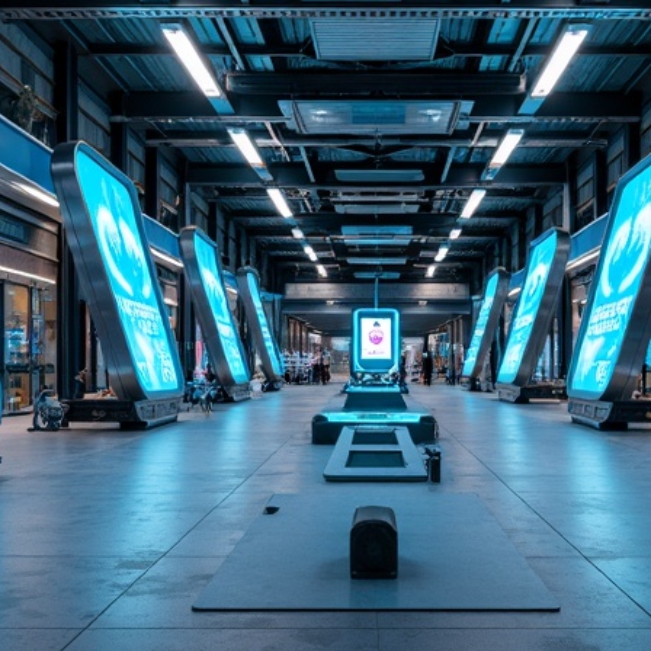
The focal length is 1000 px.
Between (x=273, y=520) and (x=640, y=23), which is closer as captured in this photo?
(x=273, y=520)

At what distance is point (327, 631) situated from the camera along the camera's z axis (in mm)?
3616

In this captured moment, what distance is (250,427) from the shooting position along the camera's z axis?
46.0ft

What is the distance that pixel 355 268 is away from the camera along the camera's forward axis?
2052 inches

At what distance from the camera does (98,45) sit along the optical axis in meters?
18.2

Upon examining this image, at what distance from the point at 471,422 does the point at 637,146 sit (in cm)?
971

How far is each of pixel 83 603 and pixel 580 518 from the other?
3.17 metres

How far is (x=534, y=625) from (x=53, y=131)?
52.0ft

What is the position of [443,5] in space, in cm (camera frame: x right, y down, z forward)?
(156, -423, 1273)

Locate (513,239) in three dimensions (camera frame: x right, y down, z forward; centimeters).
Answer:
(759, -351, 3973)

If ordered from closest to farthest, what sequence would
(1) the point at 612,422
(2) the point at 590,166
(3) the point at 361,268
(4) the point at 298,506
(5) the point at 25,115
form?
1. (4) the point at 298,506
2. (1) the point at 612,422
3. (5) the point at 25,115
4. (2) the point at 590,166
5. (3) the point at 361,268

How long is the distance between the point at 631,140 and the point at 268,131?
26.8 ft

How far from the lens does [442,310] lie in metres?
57.7

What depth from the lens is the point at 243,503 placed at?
6.68 meters

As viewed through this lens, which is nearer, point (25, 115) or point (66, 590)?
point (66, 590)

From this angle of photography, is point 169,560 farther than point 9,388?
No

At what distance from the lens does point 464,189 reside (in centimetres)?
2695

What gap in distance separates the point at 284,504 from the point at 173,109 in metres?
15.7

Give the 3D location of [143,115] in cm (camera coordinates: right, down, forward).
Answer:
(-388, -449, 2106)

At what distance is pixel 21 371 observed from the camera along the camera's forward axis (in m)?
18.3

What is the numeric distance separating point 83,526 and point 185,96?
16.2 meters

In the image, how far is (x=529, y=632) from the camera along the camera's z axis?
358 cm

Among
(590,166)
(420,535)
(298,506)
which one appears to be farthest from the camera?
(590,166)
